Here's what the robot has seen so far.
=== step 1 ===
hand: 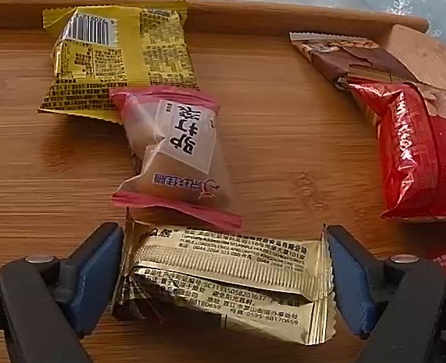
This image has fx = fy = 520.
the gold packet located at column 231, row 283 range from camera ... 6 inches
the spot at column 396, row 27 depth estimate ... 12 inches
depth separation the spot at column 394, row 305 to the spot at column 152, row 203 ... 3 inches
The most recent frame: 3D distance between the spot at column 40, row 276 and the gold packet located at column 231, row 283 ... 2 inches
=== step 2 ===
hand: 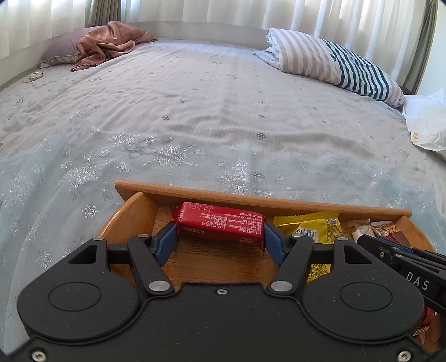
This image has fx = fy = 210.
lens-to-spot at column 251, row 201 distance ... 7 inches
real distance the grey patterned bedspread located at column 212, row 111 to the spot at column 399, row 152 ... 21 inches
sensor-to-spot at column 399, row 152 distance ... 17 inches
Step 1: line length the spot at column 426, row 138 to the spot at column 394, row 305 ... 5 inches
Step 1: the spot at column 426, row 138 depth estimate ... 8 inches
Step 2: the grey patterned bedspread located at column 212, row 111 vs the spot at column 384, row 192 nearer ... The spot at column 384, row 192
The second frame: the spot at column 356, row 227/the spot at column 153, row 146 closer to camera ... The spot at column 356, row 227
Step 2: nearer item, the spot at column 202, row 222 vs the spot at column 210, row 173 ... The spot at column 202, row 222
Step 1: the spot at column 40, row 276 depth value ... 4 inches
